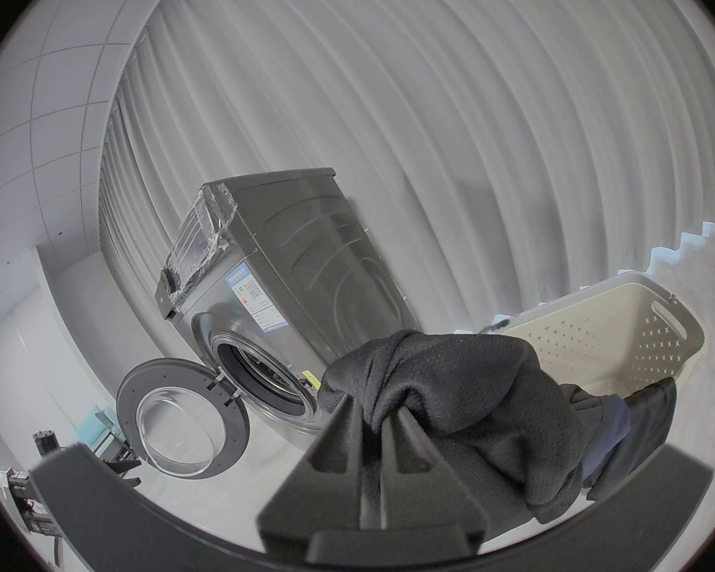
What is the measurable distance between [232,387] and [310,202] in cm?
63.0

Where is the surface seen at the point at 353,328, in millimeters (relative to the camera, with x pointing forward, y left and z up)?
(423, 8, -85)

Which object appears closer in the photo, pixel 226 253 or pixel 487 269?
pixel 226 253

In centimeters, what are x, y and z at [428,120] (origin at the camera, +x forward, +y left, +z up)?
(56.7, -22.9, 54.4)

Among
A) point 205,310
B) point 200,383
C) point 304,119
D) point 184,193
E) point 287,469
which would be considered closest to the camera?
point 205,310

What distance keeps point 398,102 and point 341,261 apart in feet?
1.929

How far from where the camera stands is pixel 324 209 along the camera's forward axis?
1.563 feet

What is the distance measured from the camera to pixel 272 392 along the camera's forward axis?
2.127 feet

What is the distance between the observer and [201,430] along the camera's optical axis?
1.607 feet

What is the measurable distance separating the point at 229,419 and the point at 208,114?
4.159 ft

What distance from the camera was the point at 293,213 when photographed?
0.380 metres

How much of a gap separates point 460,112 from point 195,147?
120.5 centimetres

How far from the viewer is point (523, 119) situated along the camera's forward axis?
0.420 m

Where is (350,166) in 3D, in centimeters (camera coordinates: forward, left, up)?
(69.6, 2.8, 42.3)

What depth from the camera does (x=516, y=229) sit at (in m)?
0.590

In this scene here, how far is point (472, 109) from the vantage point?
1.570 ft

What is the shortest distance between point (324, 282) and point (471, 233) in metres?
0.599

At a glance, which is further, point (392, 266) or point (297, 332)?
point (392, 266)

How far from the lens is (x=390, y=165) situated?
0.666 meters

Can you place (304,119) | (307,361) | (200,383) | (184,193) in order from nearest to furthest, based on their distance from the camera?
(307,361) < (200,383) < (304,119) < (184,193)

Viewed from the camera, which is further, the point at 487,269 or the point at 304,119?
the point at 487,269

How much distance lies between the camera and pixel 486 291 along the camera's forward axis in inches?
31.24

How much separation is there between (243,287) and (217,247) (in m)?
0.072
